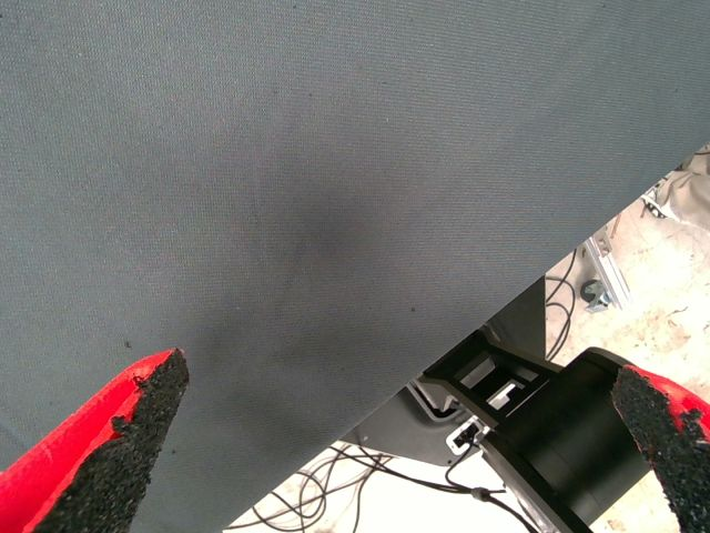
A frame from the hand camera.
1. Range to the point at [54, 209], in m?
0.131 m
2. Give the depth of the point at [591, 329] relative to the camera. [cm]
129.1 cm
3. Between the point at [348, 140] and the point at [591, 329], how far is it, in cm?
135.3 cm
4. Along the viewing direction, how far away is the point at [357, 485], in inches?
46.8 in
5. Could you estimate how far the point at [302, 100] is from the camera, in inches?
5.7 in
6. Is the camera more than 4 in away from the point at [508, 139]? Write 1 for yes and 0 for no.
1
